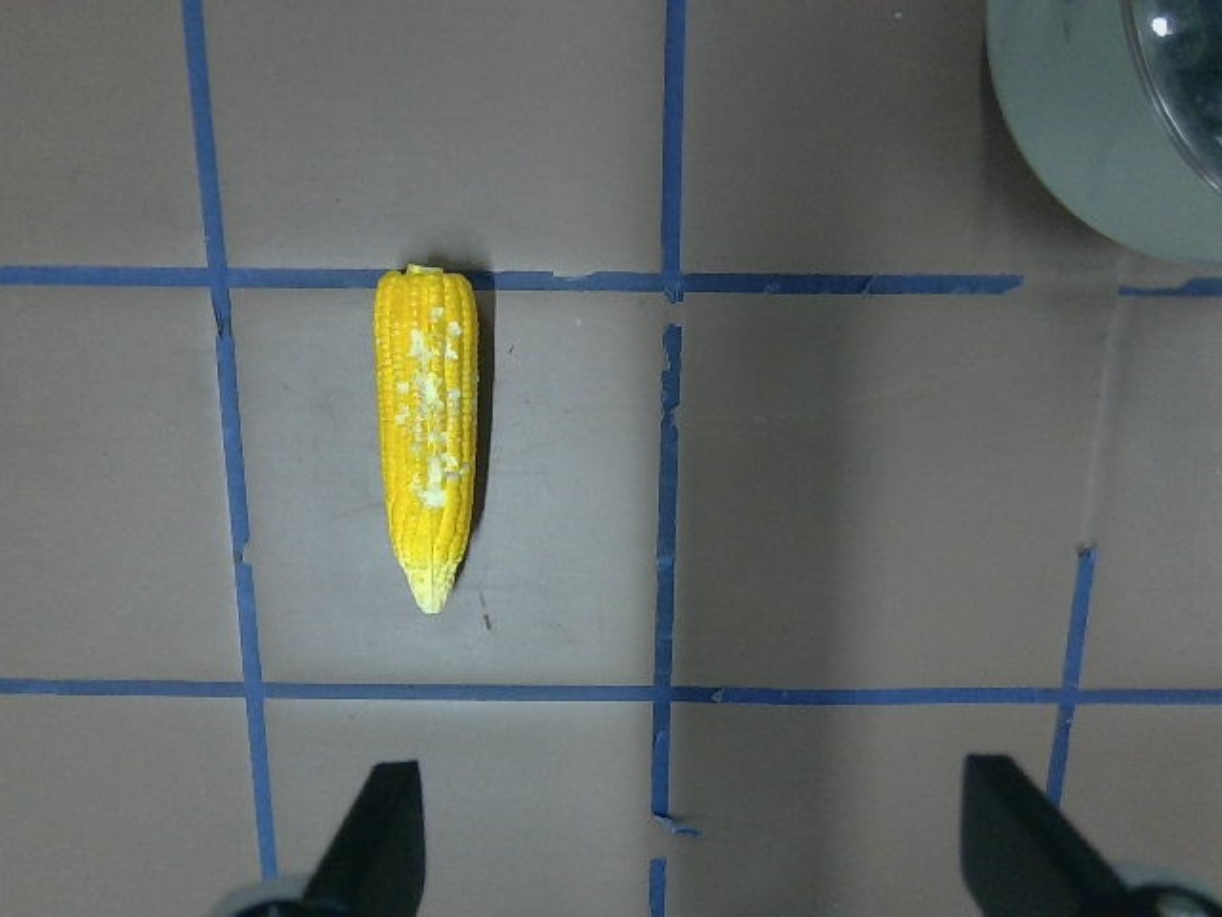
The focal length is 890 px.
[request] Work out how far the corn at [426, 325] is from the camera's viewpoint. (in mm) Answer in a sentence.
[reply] The corn at [426, 325] has a depth from the camera of 428 mm.
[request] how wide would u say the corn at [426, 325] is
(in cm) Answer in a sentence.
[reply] The real-world width of the corn at [426, 325] is close to 4.6 cm.
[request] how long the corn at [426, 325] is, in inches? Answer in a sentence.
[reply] The maximum extent of the corn at [426, 325] is roughly 7.2 in.
